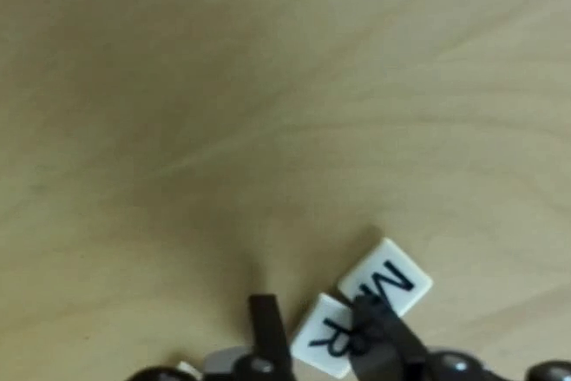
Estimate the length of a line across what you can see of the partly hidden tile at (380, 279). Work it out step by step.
Real size ≈ 1.9 cm
Edge pixels: (361, 260), (410, 309)
Apparent size = √((410 − 361)² + (309 − 260)²) = 69 px
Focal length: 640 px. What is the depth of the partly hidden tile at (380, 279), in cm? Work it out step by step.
Distance = focal length × real size ÷ apparent size = 640 × 1.9 ÷ 69 = 17.6 cm
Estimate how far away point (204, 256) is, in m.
0.169
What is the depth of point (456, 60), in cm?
15.8
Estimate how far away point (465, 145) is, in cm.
16.4
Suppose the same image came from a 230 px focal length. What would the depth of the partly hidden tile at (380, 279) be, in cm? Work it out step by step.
Distance = focal length × real size ÷ apparent size = 230 × 1.9 ÷ 69 = 6.3 cm
